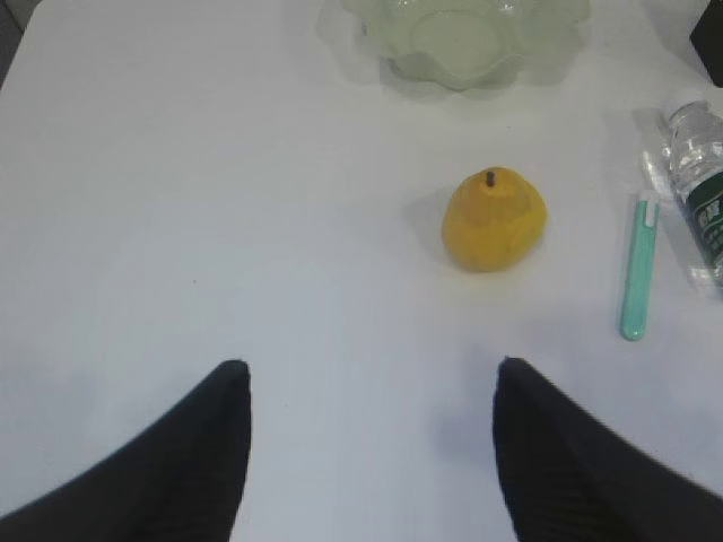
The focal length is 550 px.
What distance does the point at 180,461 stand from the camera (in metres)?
0.08

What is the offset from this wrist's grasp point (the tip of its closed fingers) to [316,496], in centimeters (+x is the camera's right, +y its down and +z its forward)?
(-3.0, 11.4, 22.1)

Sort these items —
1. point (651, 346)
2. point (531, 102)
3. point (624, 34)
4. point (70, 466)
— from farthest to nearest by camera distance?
point (624, 34) → point (531, 102) → point (651, 346) → point (70, 466)

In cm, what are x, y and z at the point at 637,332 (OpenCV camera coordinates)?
(19.0, 5.5, 38.6)

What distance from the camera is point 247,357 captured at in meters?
0.39

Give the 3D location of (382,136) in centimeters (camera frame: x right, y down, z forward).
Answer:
(1.8, -10.2, 48.8)

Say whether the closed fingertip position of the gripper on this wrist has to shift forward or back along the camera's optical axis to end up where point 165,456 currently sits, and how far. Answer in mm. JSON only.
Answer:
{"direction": "back", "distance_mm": 39}

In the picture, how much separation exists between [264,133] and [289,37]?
0.13 meters

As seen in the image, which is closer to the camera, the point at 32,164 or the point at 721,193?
the point at 721,193

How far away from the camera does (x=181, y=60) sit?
1.752 feet

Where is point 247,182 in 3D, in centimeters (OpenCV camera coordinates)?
(-9.4, -5.8, 46.1)

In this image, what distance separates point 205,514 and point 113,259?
1.218 feet

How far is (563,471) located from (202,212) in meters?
0.40

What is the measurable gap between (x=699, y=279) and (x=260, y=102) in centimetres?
38.8

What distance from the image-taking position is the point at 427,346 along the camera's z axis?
390 mm

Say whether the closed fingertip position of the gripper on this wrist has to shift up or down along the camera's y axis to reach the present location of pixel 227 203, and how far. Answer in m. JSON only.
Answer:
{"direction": "up", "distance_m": 0.075}

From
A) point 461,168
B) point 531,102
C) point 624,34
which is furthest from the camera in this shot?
point 624,34

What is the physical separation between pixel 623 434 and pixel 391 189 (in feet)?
0.80

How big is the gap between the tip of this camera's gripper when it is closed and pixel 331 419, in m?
0.26

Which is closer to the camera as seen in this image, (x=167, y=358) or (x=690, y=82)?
(x=167, y=358)

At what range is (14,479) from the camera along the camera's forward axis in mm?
345

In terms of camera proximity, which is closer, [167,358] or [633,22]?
[167,358]

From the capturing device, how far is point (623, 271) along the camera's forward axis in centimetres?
41.8

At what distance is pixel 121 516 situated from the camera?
6.6 cm

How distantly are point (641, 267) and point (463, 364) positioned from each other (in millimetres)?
152

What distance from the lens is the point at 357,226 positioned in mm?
440

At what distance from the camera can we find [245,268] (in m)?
0.42
